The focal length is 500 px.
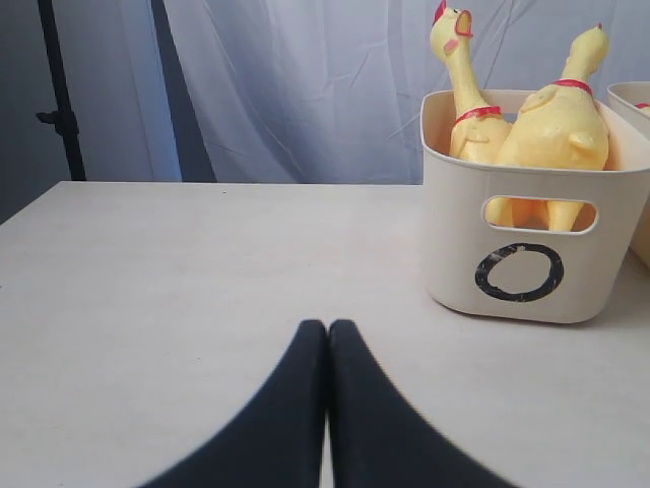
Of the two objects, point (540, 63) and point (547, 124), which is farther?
point (540, 63)

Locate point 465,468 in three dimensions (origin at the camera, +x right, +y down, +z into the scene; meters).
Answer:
(0.018, 0.031, 0.063)

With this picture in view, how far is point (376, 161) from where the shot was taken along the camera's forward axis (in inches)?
33.97

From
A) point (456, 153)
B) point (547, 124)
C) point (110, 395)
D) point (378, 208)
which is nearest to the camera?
point (110, 395)

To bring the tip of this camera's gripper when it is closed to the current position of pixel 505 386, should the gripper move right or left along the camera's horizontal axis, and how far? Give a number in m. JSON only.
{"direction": "right", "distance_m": 0.132}

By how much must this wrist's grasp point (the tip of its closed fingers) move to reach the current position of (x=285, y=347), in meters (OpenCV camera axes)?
(-0.033, 0.072, 0.293)

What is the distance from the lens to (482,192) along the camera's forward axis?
374 millimetres

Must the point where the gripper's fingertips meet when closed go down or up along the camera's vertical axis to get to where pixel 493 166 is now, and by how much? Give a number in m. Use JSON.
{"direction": "up", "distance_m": 0.071}

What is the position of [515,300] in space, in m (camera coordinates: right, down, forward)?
(0.159, 0.066, 0.417)

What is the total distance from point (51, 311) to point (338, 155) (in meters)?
0.54

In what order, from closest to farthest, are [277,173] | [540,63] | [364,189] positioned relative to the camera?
[364,189]
[540,63]
[277,173]

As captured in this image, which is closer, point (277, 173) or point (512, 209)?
point (512, 209)

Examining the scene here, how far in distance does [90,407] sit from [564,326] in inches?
14.91

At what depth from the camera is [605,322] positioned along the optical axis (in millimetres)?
430

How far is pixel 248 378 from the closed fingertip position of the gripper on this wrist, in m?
0.28

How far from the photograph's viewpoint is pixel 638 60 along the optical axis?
743 mm

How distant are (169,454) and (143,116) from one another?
2.964ft

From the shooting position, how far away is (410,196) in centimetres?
66.5

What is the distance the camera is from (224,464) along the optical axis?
0.06 metres

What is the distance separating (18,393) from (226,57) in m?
0.64

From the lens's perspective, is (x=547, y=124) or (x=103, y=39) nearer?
(x=547, y=124)

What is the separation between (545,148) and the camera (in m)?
0.44

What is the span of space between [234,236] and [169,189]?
177 mm

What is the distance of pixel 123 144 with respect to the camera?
1.14 m

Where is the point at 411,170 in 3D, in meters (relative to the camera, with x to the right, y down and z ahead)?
(0.150, -0.087, 0.852)

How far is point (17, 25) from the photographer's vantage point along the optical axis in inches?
40.35

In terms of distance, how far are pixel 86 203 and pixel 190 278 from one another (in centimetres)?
25.0
